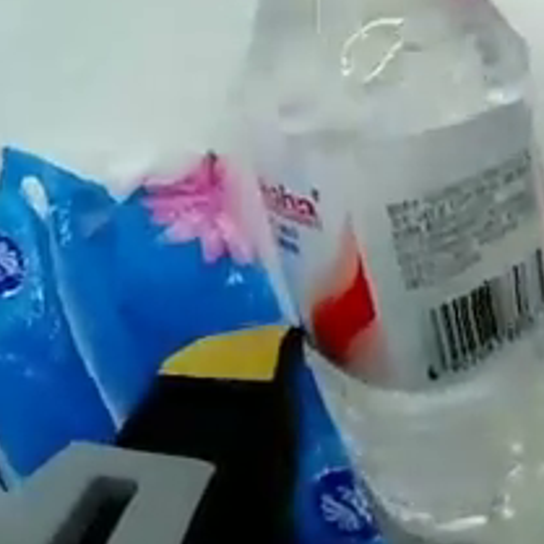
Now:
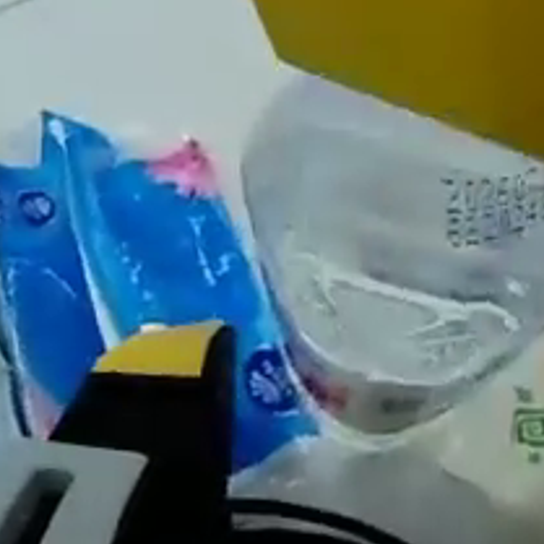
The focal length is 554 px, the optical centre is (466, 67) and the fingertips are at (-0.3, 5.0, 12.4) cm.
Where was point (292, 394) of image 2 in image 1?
[372, 518]
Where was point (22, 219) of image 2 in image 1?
out of view
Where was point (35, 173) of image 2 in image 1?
out of view
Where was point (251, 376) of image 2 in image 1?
[322, 499]
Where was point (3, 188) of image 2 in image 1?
out of view
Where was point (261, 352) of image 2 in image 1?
[333, 475]
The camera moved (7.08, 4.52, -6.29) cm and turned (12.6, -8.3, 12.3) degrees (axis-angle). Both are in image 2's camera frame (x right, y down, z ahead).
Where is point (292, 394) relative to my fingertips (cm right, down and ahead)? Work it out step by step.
Same point in image 1: (372, 518)
Lens distortion: too large to triangulate
Depth by eye ≈ 14.8 cm
Right of the camera ≈ -5.5 cm
Down from the camera ≈ 10.4 cm
From the fingertips = (right, down, depth) - fingertips = (-5.5, 10.4, 14.8) - (-0.3, 5.0, 12.4) = (-5.2, 5.4, 2.4) cm
Would the fingertips close on that exact spot? no
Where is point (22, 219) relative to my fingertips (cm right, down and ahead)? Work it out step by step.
Same point in image 1: out of view, so can't triangulate
Depth by eye ≈ 15.8 cm
Right of the camera ≈ -17.3 cm
Down from the camera ≈ 5.9 cm
From the fingertips = (right, down, depth) - fingertips = (-17.3, 5.9, 15.8) - (-0.3, 5.0, 12.4) = (-17.0, 0.9, 3.4) cm
Would the fingertips close on that exact spot? no
